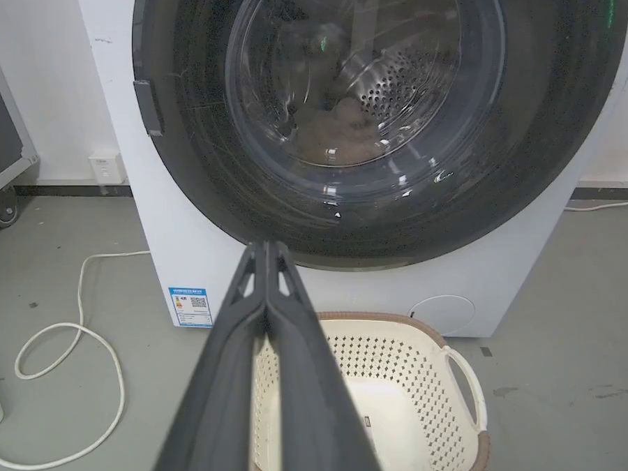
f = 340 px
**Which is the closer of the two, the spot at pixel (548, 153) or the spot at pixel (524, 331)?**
the spot at pixel (548, 153)

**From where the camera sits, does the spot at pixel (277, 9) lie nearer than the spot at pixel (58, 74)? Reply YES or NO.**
YES

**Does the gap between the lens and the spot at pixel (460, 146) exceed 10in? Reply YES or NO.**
YES

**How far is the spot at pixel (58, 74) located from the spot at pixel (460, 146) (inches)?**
42.5in

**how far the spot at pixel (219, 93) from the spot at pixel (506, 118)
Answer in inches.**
13.3in

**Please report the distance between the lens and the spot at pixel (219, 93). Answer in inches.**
16.3in

